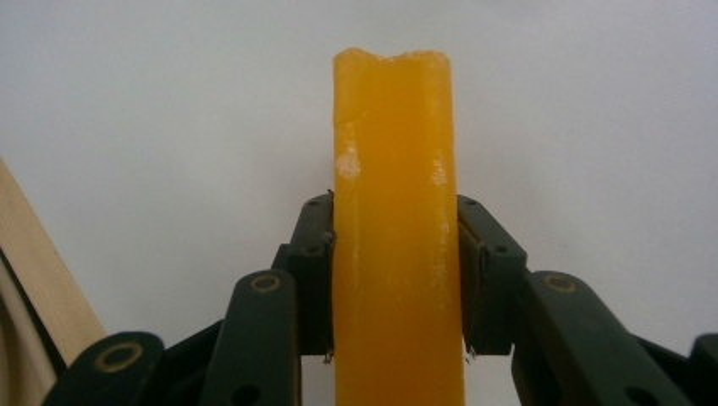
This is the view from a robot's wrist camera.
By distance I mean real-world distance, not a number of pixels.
Input: distance between point x=459, y=139 and point x=259, y=92?
Output: 10.3 centimetres
Input: distance from camera to point x=259, y=92?
Output: 18.7 centimetres
Input: Quick sanity check: point x=244, y=80 more than 10 centimetres out from the camera?
Output: yes
Input: Which of point x=524, y=170 and point x=390, y=315 is at the greater distance from the camera?
Output: point x=524, y=170
Input: nearer the camera? point x=158, y=383 or point x=258, y=93
Output: point x=158, y=383
